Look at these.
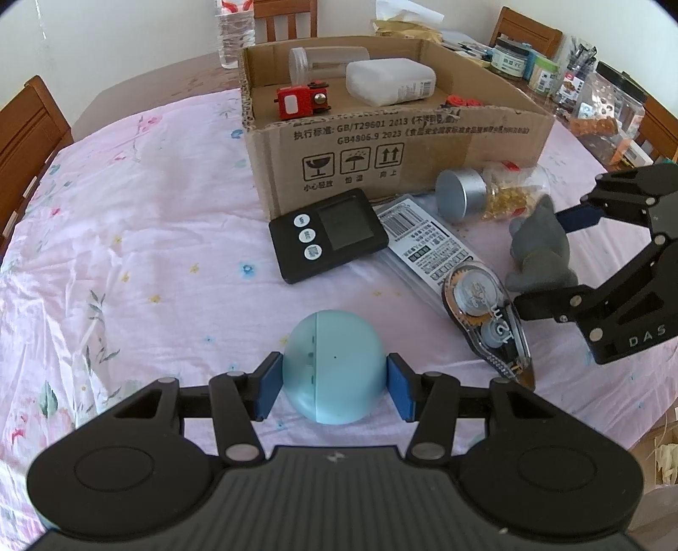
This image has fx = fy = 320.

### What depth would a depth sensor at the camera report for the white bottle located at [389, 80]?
26.5 centimetres

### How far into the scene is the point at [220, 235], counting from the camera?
21.1 centimetres

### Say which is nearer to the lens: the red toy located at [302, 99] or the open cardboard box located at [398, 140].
the open cardboard box

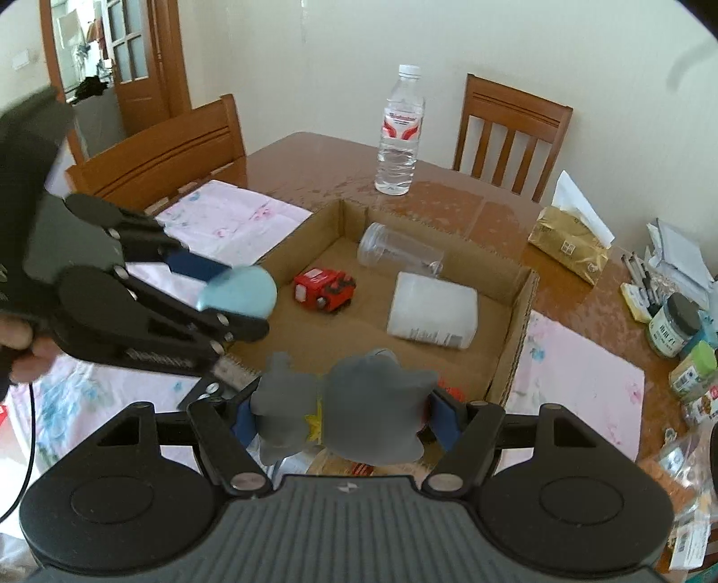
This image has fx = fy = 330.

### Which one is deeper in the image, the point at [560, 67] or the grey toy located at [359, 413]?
the point at [560, 67]

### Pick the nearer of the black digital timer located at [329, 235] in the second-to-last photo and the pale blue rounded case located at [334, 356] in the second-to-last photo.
the pale blue rounded case

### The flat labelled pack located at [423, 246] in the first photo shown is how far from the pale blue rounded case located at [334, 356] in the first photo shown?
10.1 centimetres

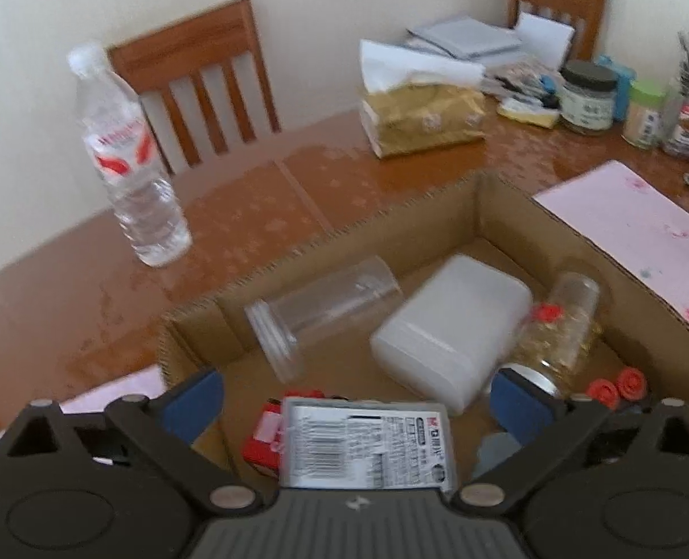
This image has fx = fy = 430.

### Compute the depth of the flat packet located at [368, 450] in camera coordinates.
19.2 centimetres

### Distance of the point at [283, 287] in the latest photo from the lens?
26.3 centimetres

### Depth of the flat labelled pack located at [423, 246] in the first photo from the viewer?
19.7 centimetres

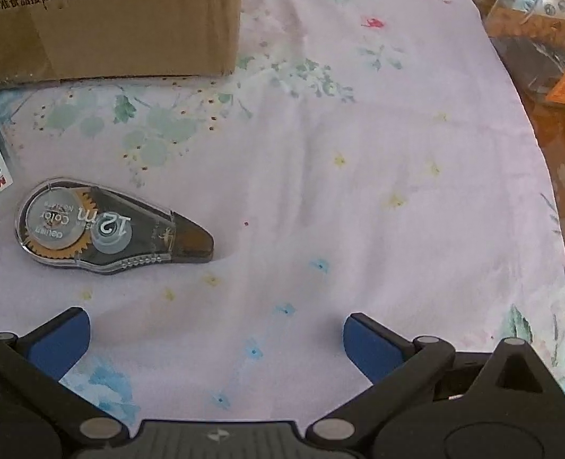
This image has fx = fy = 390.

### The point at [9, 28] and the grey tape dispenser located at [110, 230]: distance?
11.5 centimetres

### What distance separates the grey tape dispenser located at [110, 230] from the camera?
14.7 centimetres

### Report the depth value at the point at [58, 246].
14.3 centimetres

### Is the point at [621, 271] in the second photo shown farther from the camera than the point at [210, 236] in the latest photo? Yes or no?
yes

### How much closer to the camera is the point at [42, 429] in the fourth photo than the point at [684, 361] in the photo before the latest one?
12.6 centimetres

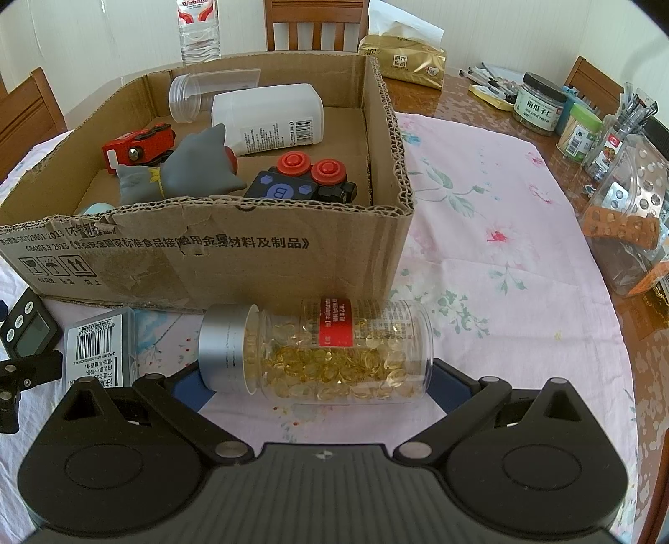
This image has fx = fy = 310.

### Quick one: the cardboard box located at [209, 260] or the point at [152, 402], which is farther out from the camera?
the cardboard box located at [209, 260]

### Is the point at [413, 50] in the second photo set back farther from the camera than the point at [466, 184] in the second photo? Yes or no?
yes

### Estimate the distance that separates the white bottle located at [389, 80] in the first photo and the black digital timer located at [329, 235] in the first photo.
19.6 centimetres

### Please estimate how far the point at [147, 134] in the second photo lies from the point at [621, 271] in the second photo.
91.4 centimetres

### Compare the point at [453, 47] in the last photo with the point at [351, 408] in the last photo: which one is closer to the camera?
the point at [351, 408] in the last photo

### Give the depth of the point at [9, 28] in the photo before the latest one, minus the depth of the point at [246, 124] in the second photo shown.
-147.6 centimetres

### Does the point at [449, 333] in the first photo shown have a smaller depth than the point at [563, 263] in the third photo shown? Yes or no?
yes

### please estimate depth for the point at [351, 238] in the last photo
10.9 centimetres

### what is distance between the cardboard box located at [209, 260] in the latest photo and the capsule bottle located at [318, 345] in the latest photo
5.6 centimetres

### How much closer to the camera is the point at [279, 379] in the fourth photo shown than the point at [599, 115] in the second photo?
60.5 centimetres

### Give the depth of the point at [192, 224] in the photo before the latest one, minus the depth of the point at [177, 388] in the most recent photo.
6.1 centimetres

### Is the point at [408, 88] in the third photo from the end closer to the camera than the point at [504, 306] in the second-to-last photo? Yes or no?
no

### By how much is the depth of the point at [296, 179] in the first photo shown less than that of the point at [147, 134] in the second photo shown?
30.8 centimetres

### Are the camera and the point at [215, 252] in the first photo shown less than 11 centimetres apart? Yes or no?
no

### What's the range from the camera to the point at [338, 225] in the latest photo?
10.4 centimetres

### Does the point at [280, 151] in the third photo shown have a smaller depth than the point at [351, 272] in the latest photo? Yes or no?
no

